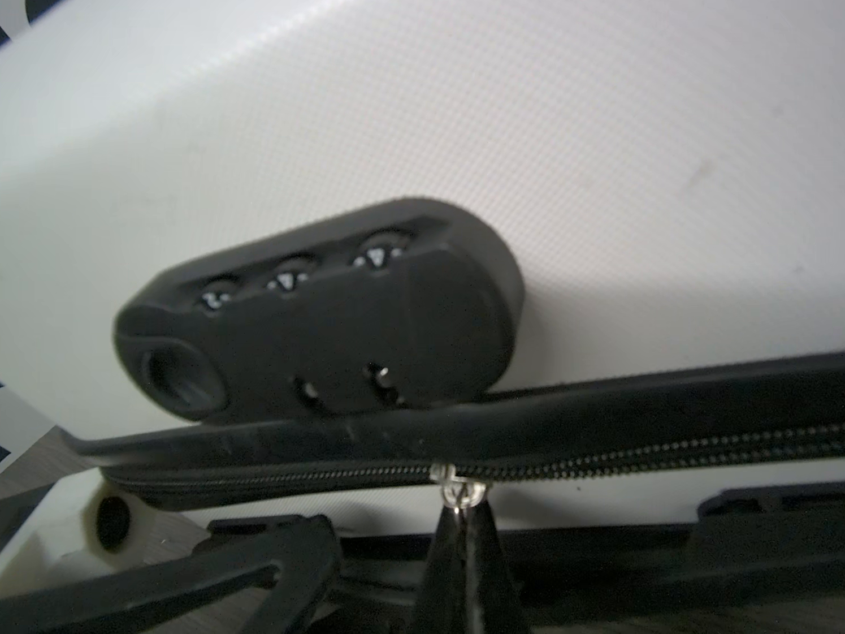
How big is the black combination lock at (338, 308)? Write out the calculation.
Real size ≈ 7.1 cm
Edges: (115, 327), (523, 294)
Size in pixels = √((523 - 115)² + (327 - 294)²) = 409 px
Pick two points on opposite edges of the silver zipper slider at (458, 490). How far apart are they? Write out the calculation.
Real size ≈ 1.3 cm
Edges: (429, 475), (481, 502)
Size in pixels = √((481 - 429)² + (502 - 475)²) = 59 px
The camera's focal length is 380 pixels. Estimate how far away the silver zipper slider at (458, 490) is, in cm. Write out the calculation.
Distance = focal length · real size / size in pixels = 380 · 1.3 / 59 = 8.4 cm
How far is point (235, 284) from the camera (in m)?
0.06
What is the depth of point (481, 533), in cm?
7.8
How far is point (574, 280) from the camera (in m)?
0.06
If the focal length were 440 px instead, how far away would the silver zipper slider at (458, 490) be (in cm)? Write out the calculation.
Distance = focal length · real size / size in pixels = 440 · 1.3 / 59 = 9.7 cm
